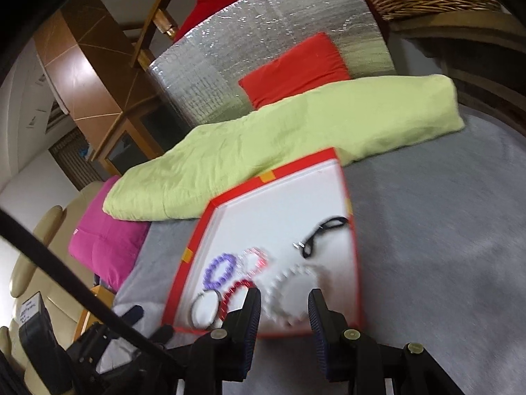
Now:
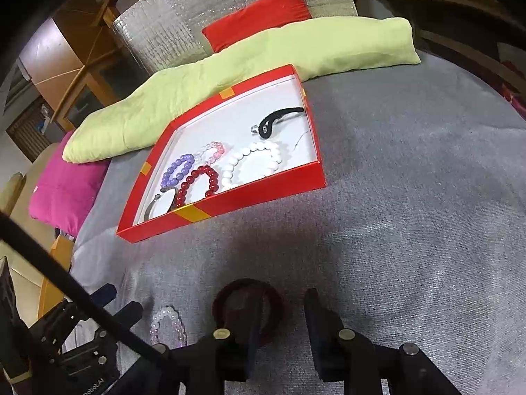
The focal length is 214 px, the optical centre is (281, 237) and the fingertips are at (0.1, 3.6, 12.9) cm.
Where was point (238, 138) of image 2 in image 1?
[280, 246]
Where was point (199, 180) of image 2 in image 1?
[242, 293]
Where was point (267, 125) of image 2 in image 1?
[309, 244]
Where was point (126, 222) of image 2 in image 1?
[170, 312]
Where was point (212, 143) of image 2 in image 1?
[253, 248]
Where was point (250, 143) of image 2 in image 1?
[292, 264]
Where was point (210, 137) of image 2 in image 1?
[251, 236]
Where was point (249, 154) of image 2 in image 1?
[292, 278]
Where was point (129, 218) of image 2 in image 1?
[173, 308]
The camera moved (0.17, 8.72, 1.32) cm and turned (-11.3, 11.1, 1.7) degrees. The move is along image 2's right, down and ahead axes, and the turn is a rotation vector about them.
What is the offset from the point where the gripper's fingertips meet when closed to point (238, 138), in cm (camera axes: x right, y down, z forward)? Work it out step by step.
Match in image 1: (280, 246)
Lens distortion: too large to triangulate
Estimated depth ≈ 24.8 cm
Right of the camera ≈ -5.5 cm
Down from the camera ≈ -12.6 cm
From the fingertips = (right, down, depth) - fingertips = (-5.5, -12.6, 24.8) - (0.1, 3.6, 12.9) = (-5.6, -16.2, 11.9) cm
Would the fingertips close on that exact spot? no
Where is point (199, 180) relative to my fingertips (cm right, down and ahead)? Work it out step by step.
Match in image 1: (242, 293)
Lens distortion: too large to triangulate
Estimated depth ≈ 23.3 cm
Right of the camera ≈ -9.7 cm
Down from the camera ≈ -6.7 cm
From the fingertips = (right, down, depth) - fingertips = (-9.7, -6.7, 23.3) - (0.1, 3.6, 12.9) = (-9.8, -10.3, 10.4) cm
Would the fingertips close on that exact spot? no
